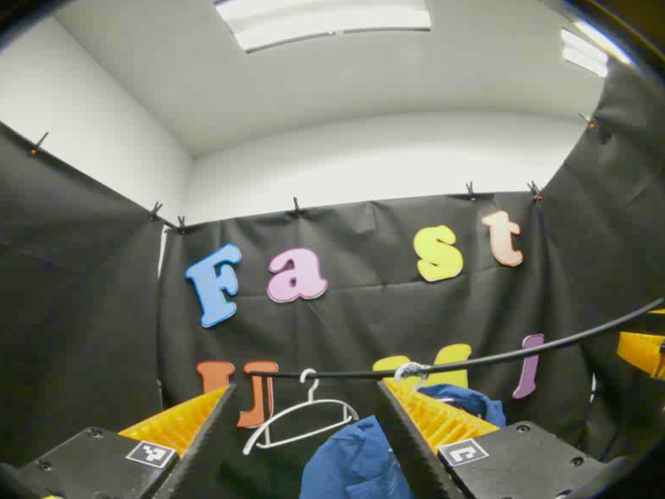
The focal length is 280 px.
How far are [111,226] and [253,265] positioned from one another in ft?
1.855

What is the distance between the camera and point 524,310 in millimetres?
769

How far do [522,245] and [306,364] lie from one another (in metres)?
0.942

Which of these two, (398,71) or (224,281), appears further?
(398,71)

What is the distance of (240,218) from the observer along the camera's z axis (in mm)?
1074

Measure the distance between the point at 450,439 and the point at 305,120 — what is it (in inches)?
97.64

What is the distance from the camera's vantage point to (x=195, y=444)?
0.215ft

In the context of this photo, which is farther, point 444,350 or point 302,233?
point 302,233

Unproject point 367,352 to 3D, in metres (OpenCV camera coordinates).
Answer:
(0.114, 0.359, 0.787)

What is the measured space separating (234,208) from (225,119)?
1005 millimetres

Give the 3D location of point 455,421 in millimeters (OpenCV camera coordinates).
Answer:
(53, 77, 82)

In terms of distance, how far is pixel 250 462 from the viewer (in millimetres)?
598

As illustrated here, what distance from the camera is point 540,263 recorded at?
0.831m

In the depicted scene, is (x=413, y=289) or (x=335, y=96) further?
(x=335, y=96)

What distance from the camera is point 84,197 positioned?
0.624m

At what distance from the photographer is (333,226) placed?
102.9 cm

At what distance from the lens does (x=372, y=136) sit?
189.0 cm
